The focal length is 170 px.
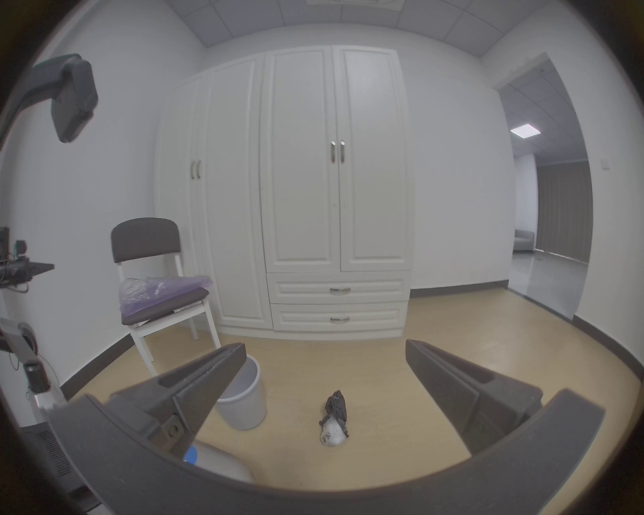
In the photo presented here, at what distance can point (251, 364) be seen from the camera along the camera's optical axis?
0.559 meters

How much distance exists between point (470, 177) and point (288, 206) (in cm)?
168.2

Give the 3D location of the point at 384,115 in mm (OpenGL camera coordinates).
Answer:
(319, 730, -707)

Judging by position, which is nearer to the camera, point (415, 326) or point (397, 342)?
point (397, 342)

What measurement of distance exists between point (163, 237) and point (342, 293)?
3.408 feet

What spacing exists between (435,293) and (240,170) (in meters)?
1.889

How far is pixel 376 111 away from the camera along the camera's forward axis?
27.70 inches

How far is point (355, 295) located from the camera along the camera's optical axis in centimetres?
92.3

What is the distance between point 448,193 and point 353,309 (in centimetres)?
133.9

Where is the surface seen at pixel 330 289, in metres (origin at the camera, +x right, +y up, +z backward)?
(0.049, -0.168, -0.920)

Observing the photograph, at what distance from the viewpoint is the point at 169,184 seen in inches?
31.97

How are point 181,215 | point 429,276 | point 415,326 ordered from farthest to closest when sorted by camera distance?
1. point 429,276
2. point 415,326
3. point 181,215

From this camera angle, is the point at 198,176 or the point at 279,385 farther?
the point at 198,176

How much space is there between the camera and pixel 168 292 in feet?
1.803

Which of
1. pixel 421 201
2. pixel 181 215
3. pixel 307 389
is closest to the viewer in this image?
pixel 307 389

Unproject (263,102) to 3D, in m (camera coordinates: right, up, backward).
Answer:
(-0.311, 0.825, -0.706)

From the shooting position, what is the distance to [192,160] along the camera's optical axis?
2.559 ft

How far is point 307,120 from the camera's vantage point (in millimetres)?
730

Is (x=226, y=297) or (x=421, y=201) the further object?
(x=421, y=201)

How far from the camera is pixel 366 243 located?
2.831 ft

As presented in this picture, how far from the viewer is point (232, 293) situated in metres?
0.952

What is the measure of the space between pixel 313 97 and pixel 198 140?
0.691 meters

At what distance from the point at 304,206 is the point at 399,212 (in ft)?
1.579
